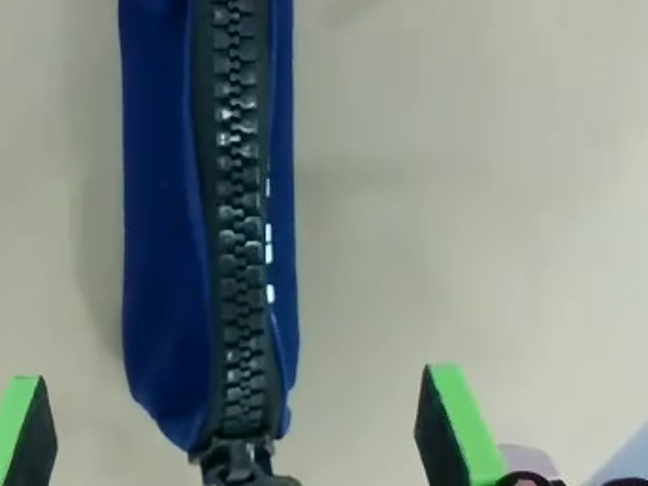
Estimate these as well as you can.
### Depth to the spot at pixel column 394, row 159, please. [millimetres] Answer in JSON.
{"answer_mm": 325}

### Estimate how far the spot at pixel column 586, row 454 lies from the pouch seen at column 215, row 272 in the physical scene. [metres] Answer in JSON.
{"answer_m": 0.293}

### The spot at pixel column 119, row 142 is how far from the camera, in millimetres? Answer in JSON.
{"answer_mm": 293}

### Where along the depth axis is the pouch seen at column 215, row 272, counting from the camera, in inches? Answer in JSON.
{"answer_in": 8.6}

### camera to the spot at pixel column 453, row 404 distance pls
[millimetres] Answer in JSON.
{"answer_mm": 124}

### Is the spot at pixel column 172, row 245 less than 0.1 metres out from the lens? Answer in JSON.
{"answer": false}

